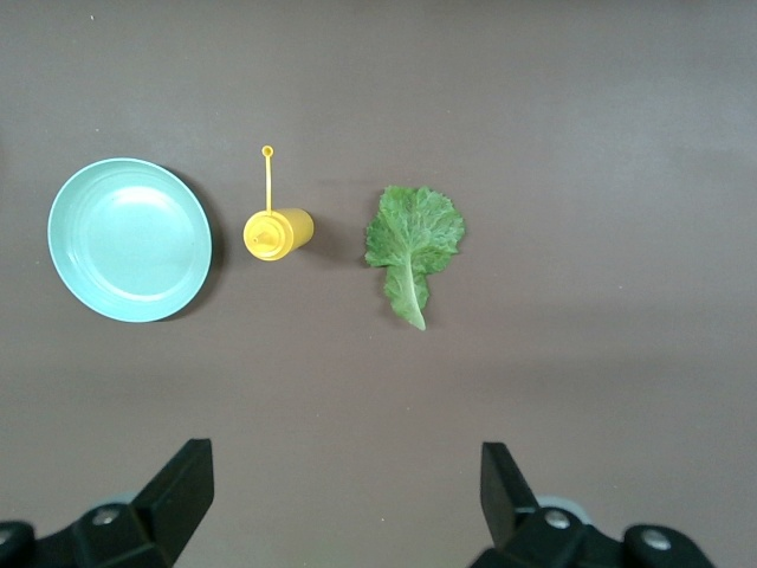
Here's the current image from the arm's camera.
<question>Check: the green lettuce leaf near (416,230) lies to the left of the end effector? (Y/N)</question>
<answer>N.</answer>
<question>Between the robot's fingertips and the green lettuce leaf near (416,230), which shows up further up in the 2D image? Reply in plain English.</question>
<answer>In the 2D image, the green lettuce leaf near (416,230) appears further up.</answer>
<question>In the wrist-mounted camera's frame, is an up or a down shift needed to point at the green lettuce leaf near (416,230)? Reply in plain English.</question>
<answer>Nudge it up.</answer>
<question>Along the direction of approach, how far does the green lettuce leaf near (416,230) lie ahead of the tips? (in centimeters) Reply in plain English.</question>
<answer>39.9 cm forward.</answer>
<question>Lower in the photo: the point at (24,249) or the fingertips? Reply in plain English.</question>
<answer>In the photo, the fingertips appear lower than the point at (24,249).</answer>
